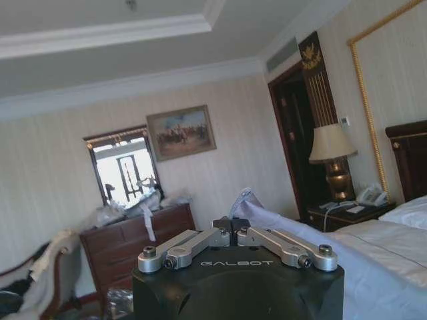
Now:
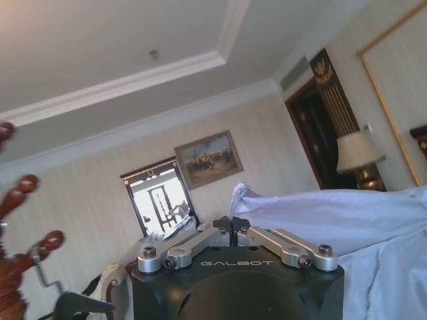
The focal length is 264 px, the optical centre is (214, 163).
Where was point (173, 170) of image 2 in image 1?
[143, 139]
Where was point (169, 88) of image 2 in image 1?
[146, 48]
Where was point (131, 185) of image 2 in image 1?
[94, 150]
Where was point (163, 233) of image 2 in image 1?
[126, 203]
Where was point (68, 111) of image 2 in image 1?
[24, 55]
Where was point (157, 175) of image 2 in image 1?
[125, 143]
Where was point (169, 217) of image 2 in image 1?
[136, 188]
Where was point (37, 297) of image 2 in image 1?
out of view
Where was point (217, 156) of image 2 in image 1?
[191, 130]
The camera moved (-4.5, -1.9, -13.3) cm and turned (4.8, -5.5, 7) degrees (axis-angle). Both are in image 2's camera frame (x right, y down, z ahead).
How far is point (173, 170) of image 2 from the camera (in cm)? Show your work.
Same point in image 1: (143, 139)
Lens distortion: small
Without the rotation = (143, 139) rotated by (-4.8, 5.5, -7) degrees = (169, 169)
Shift in x = 169 - 173 = -4 px, too small to triangulate
Estimated depth ≈ 351.0 cm
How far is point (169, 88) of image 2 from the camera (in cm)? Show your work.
Same point in image 1: (146, 48)
Lens distortion: small
Without the rotation = (146, 48) rotated by (-4.8, 5.5, -7) degrees = (163, 83)
Shift in x = 163 - 169 = -6 px, too small to triangulate
Estimated depth ≈ 286.2 cm
